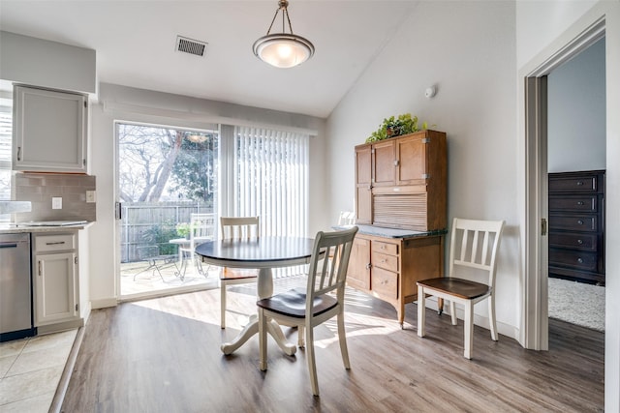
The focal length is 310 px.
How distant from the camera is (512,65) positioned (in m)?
2.46

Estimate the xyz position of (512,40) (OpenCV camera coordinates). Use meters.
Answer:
(1.62, -1.33, 2.45)

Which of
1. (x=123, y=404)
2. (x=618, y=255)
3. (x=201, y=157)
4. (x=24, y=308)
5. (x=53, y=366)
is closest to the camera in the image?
(x=618, y=255)

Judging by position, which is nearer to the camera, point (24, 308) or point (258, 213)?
point (24, 308)

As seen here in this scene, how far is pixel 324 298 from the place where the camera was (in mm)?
2111

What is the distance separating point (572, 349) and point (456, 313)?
2.77ft

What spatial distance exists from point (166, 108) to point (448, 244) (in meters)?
3.47

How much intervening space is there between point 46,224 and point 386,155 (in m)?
3.25

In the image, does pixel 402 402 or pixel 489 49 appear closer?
pixel 402 402

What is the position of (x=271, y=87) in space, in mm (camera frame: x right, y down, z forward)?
(-491, -1529, 3926)

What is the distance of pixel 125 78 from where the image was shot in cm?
331

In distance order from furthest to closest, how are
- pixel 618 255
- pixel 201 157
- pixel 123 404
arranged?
1. pixel 201 157
2. pixel 123 404
3. pixel 618 255

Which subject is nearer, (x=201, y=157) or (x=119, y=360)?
(x=119, y=360)

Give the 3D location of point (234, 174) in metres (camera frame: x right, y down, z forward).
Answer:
(-0.99, -0.42, 4.04)

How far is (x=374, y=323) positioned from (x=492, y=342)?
3.10 feet

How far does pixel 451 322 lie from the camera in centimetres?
280

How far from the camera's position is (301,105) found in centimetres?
443

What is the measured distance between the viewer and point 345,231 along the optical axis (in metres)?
1.83

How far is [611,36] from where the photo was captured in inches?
55.7

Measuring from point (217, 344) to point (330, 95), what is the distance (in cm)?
347

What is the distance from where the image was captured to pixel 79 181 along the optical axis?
3146 millimetres

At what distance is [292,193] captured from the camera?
4527 millimetres

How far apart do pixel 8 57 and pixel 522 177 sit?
4291mm
